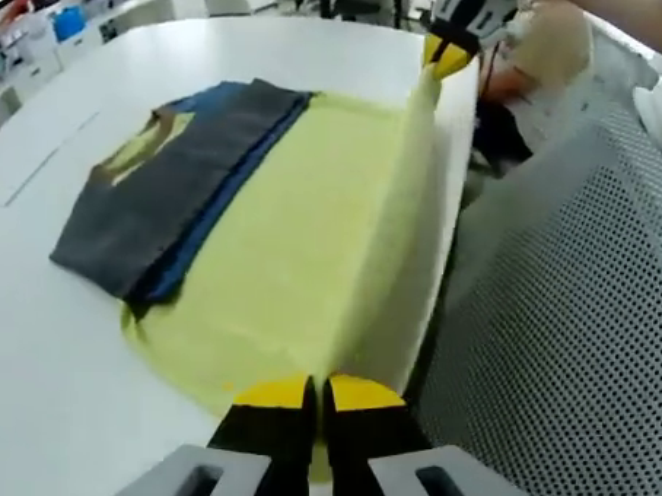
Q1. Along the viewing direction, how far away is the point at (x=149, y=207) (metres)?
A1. About 0.250 m.

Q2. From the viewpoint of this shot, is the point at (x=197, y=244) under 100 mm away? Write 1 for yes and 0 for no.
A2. 0

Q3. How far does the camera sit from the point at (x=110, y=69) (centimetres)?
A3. I'd estimate 52.0 cm.

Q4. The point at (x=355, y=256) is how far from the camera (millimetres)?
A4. It's 233 mm away.

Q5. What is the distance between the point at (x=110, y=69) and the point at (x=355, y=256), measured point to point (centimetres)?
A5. Estimated: 76.6 cm.

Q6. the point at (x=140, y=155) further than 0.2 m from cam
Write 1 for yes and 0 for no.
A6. 1

